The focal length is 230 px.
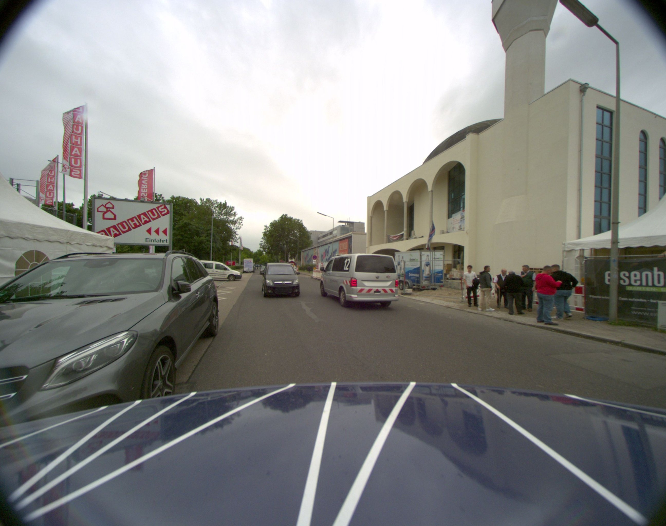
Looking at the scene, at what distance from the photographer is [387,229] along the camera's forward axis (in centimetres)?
3490

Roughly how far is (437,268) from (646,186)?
14664mm

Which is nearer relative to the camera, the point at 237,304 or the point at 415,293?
the point at 237,304

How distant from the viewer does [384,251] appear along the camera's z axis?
34.8 metres

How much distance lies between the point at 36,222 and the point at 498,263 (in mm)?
20851

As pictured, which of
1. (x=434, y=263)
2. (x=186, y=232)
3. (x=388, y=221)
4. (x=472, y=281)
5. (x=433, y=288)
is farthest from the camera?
(x=186, y=232)

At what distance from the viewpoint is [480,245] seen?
17566 mm

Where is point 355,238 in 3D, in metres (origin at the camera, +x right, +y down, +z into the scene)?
(3.52, -4.53, 39.61)

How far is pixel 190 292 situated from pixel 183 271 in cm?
45

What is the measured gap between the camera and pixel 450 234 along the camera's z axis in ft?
71.3

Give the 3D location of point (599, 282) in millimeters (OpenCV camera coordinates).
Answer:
(8065, 525, 7107)

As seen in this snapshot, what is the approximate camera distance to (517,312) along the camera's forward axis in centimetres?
825

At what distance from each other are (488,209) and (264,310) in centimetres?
1709

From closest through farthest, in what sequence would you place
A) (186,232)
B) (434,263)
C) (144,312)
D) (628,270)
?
(144,312) < (628,270) < (434,263) < (186,232)

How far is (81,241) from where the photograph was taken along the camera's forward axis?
23.5 ft

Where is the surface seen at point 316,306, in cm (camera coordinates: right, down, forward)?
(-71, 159, 918)

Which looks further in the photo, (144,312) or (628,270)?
(628,270)

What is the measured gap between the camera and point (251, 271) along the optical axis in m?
41.6

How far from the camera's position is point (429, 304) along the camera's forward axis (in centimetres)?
1134

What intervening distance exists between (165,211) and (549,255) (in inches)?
944

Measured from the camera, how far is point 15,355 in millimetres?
1598

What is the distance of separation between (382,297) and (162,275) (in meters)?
5.55

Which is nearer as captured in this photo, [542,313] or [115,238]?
[542,313]
